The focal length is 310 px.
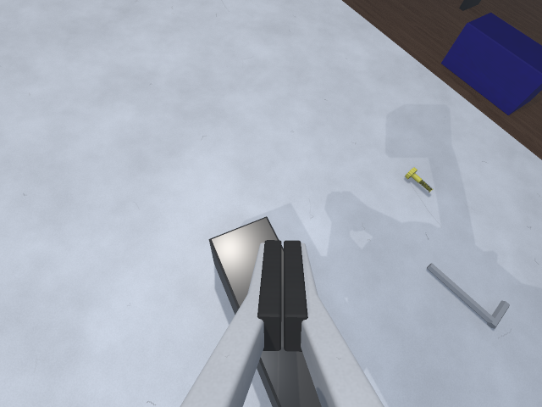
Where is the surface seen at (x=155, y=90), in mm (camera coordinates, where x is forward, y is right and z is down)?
(323, -119, -116)

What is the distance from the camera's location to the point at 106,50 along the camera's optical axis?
0.345 m

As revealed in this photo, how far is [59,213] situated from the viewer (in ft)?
0.821

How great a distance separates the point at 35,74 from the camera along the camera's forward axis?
31.9cm

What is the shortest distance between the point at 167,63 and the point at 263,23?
0.449ft

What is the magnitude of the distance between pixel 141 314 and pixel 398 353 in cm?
18.4

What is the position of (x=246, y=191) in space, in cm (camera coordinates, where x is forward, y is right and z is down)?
(27.5, -2.1, -1.1)

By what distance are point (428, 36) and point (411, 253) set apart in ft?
6.604

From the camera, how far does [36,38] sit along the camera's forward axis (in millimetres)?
344

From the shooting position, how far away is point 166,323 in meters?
0.218

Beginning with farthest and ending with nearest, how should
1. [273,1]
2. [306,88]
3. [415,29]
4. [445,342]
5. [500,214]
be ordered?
[415,29]
[273,1]
[306,88]
[500,214]
[445,342]

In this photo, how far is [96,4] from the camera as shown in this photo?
382 mm

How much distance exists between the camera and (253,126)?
31.2 centimetres

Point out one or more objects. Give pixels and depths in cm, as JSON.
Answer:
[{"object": "bolt", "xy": [417, 179], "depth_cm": 28.9}, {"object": "hex key", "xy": [469, 301], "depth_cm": 24.0}]

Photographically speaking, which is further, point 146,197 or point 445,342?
point 146,197

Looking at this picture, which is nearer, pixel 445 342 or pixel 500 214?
pixel 445 342

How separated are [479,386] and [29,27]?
543 mm

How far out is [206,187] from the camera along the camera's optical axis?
273 millimetres
